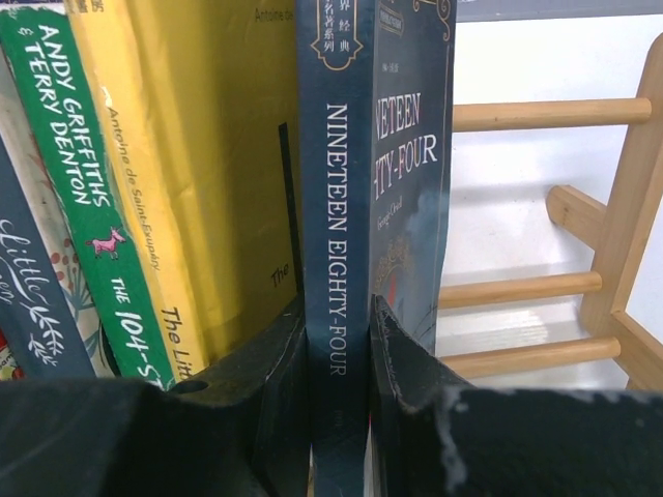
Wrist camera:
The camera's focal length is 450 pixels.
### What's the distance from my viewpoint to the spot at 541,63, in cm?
41.3

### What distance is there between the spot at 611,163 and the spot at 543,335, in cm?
17.3

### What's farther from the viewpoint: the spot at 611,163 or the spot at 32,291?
spot at 611,163

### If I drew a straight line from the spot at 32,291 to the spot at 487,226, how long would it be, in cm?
31.4

